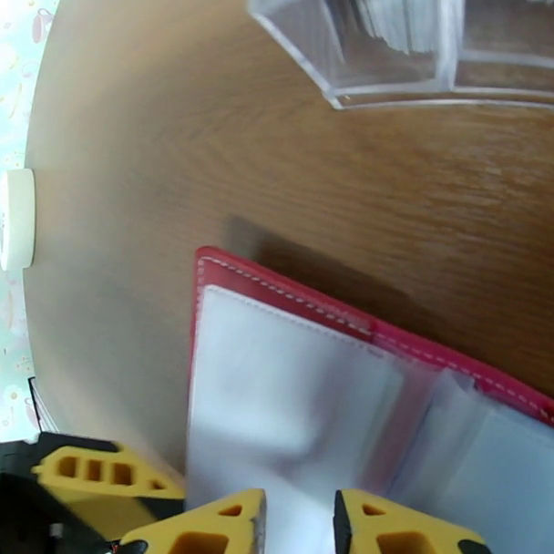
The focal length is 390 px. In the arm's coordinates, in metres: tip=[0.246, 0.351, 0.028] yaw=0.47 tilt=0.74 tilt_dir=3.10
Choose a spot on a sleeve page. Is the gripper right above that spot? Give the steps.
Sleeve page: pixel (303, 427)
Going straight down, the gripper lands at: (344, 477)
Error right in the picture ≈ -0.012 m
Error up in the picture ≈ 0.013 m
Picture right, in the arm's axes = (cos(yaw), sin(yaw)) = (cos(0.47), sin(0.47)) = (0.892, 0.453)
Picture up, in the arm's axes = (-sin(yaw), cos(yaw)) = (-0.453, 0.892)
Move = error right * picture right + error up * picture up = -0.012 * (0.892, 0.453) + 0.013 * (-0.453, 0.892) = (-0.017, 0.006) m
Target = tip + move = (0.246, 0.351) + (-0.017, 0.006) = (0.229, 0.357) m
Length of the move = sqrt((-0.017)^2 + 0.006^2) = 0.018 m
Lined up (within 0.02 m)? 0.018 < 0.02, so yes
